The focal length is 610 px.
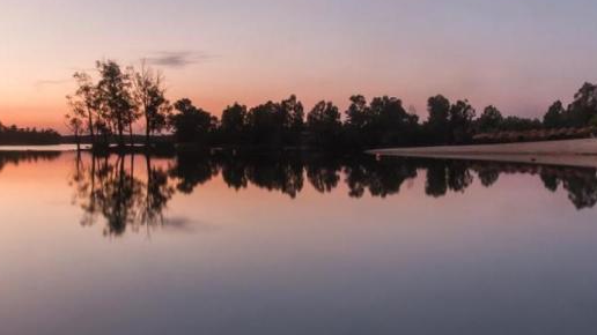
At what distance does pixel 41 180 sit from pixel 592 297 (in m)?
36.7

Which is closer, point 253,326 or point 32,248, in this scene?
point 253,326

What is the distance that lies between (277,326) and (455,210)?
56.8ft

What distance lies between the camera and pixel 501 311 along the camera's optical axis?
428 inches

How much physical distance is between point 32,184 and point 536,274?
32.6 meters

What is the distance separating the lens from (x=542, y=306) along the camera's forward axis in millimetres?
11182

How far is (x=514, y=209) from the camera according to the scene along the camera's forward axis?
2620 centimetres

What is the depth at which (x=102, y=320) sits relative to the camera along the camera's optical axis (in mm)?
10330

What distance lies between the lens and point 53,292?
11955 millimetres

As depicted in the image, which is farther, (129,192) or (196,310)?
(129,192)

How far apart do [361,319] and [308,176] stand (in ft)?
124

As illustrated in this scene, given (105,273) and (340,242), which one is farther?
(340,242)

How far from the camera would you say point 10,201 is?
28.1 m

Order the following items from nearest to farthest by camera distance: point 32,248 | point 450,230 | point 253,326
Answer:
point 253,326
point 32,248
point 450,230

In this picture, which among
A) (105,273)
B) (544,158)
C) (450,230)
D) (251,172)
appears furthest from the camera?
(544,158)

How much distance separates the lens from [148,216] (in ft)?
76.6

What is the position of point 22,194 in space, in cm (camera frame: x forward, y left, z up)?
(3136, 1432, -147)

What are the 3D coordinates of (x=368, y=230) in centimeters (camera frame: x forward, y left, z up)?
(2038, -237, -217)

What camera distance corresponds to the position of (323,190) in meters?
35.8

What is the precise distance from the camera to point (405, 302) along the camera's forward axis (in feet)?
37.7

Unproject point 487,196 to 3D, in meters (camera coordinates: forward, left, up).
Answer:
(31.91, -9.96, -1.62)

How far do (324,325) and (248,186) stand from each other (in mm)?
28097

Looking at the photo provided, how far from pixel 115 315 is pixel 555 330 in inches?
298
